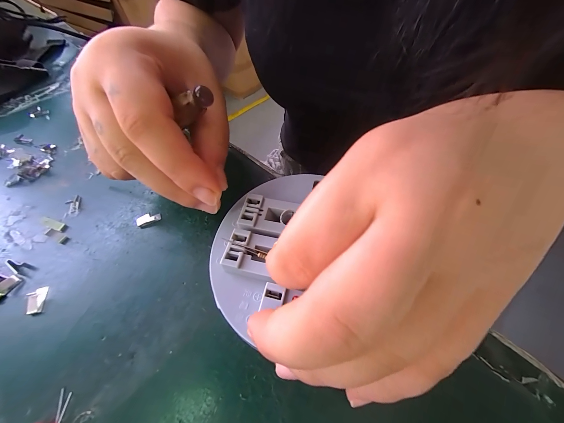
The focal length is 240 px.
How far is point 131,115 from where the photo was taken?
0.313 ft

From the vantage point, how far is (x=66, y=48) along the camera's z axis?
1.058ft

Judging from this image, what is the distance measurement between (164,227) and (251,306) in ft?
0.275

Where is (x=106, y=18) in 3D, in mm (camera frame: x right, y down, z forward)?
(-803, -883, 1087)

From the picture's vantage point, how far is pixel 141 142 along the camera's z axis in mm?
99

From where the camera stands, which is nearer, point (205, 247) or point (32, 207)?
point (205, 247)

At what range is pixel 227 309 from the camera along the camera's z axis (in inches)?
4.43

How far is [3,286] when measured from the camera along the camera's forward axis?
13.3 cm

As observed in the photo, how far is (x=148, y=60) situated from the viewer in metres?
0.107

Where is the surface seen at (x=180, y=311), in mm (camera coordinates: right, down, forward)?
(-53, 53, 126)

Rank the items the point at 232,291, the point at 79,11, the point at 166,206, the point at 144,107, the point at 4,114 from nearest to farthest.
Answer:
the point at 144,107 → the point at 232,291 → the point at 166,206 → the point at 4,114 → the point at 79,11

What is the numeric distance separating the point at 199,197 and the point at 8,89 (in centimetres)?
32.2

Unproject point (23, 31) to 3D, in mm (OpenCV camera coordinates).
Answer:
(-338, -235, 311)

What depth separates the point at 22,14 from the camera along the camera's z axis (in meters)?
0.297

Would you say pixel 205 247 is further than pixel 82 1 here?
No

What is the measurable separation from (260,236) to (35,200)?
177 mm

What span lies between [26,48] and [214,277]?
0.448 m

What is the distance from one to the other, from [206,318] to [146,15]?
155.3cm

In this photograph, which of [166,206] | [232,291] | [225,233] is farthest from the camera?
[166,206]

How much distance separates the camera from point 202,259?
0.466ft

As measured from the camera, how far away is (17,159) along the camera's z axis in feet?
0.642

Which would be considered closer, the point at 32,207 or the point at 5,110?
the point at 32,207
